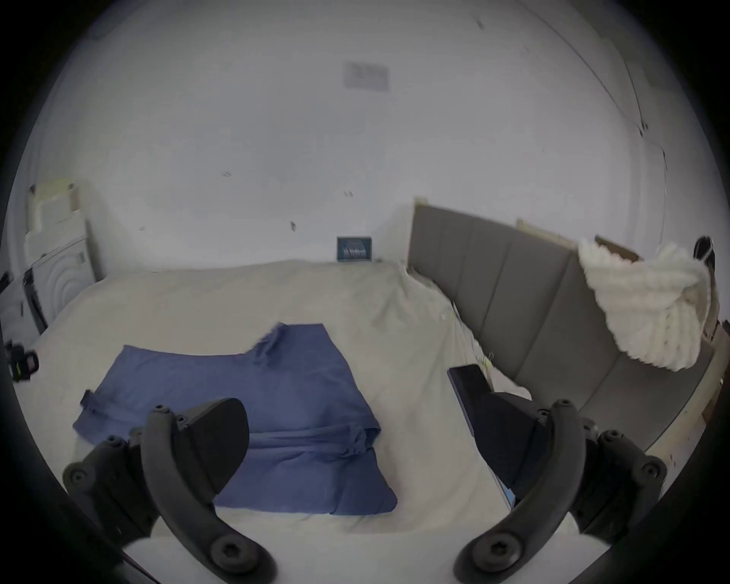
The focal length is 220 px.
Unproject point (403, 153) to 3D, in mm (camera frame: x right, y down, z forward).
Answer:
(189, -693, 923)

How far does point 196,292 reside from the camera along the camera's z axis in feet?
2.202

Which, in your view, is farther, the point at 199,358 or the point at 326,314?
the point at 326,314

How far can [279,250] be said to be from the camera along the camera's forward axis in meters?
1.036

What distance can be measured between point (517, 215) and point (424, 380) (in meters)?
1.394

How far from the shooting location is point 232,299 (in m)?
0.659

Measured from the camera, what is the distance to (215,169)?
78.1 cm

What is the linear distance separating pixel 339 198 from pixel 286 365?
829 mm

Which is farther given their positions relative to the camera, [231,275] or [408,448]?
[231,275]

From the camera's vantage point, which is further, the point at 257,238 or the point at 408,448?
the point at 257,238

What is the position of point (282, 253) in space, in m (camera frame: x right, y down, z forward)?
(-0.424, -0.202, 1.047)

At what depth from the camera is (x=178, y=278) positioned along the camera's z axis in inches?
30.97

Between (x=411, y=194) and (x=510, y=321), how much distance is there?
84.8 cm

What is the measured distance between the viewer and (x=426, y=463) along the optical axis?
258mm

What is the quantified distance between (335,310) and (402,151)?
2.789 feet

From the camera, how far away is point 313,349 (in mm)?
477

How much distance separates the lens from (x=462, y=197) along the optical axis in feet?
3.529

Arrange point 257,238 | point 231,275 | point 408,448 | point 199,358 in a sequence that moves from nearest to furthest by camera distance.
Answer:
1. point 408,448
2. point 199,358
3. point 231,275
4. point 257,238

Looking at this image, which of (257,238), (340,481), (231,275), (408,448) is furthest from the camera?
(257,238)

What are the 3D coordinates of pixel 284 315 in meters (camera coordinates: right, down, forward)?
(-0.234, 0.065, 0.597)

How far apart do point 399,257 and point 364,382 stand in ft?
2.879

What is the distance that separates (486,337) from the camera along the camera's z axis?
1.595ft

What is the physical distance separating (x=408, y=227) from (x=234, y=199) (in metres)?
0.913
